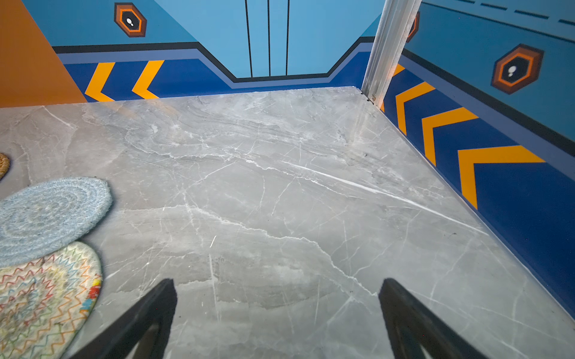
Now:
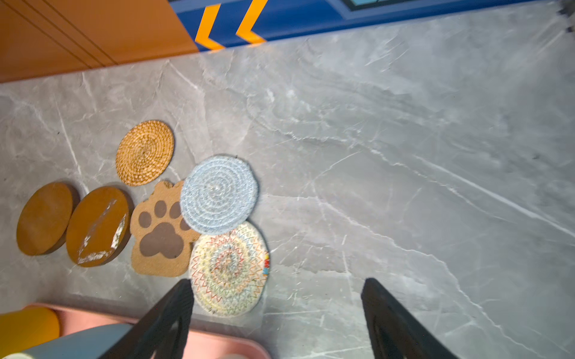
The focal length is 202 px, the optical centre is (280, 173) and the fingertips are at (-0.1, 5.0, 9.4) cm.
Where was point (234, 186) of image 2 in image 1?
[75, 203]
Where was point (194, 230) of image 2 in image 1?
out of view
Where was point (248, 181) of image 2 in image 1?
[100, 196]
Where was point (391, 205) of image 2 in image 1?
[264, 200]
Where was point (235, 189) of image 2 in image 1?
[77, 205]
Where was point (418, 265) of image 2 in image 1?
[293, 251]
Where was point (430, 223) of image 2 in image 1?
[300, 210]
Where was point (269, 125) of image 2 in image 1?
[146, 149]
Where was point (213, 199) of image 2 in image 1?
[34, 220]
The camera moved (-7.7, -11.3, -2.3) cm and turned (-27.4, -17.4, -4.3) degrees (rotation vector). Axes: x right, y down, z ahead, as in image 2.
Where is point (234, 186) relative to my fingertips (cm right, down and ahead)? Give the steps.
In image 1: (75, 203)
Lens distortion: small
With the camera's turn undone = (75, 203) rotated by (27.4, 17.4, 4.3) degrees = (167, 96)
Shift in y = 96 − 186 = -90 px
Pixels from centre = 96 − 173 = -77 px
Depth = (focal length × move down − pixels from centre × move ahead) ÷ shift = (202 × (-11.3) − (-77) × (-2.3)) ÷ (-90) = (-2282.6 − 177.1) ÷ (-90) = -2459.7 ÷ (-90) = 27.3 cm
Right of the camera = (x − centre x) × depth ÷ focal length = (234 − 280) × 27.3 ÷ 202 = -6.2 cm
Down from the camera = (y − centre y) × depth ÷ focal length = (186 − 173) × 27.3 ÷ 202 = 1.8 cm
Offset = (right, down, depth) − fingertips = (-6.2, 1.8, 27.3) − (-0.1, 5.0, 9.4) = (-6.1, -3.2, 17.9) cm
Would the fingertips close on that exact spot? no
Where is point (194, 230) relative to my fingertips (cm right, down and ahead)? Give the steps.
In image 1: out of view, so can't triangulate
Depth by eye ≈ 26.0 cm
Right of the camera ≈ -11.1 cm
Down from the camera ≈ 6.8 cm
Offset = (right, down, depth) − fingertips = (-11.1, 6.8, 26.0) − (-0.1, 5.0, 9.4) = (-11.0, 1.8, 16.6) cm
Would the fingertips close on that exact spot? no
